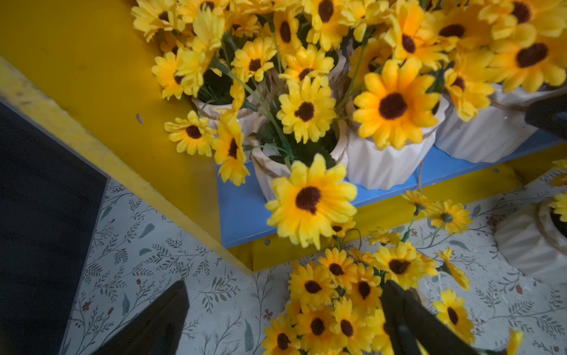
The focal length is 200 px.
Tell me how far the end effector's fingertips are from the table pot at (337, 295). Give it in meters. Number only. 0.07
